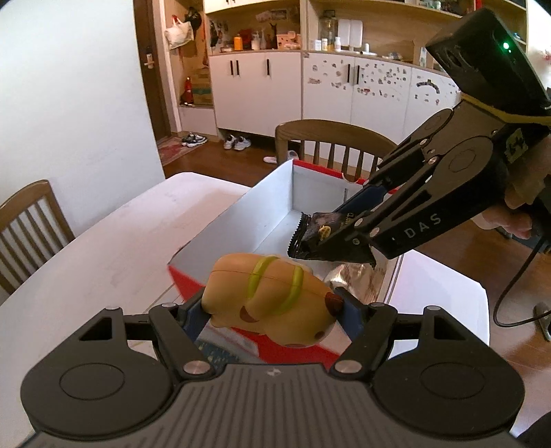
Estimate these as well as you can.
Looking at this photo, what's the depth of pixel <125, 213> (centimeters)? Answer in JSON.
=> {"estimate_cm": 52.0}
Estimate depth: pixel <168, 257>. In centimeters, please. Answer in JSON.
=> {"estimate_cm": 41.9}
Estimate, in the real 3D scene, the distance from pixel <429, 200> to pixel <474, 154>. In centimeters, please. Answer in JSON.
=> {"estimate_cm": 3.6}
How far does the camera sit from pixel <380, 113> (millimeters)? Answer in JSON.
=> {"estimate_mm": 1619}
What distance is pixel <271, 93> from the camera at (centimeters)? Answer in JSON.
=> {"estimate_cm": 199.2}
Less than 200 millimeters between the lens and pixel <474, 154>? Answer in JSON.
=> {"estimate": true}
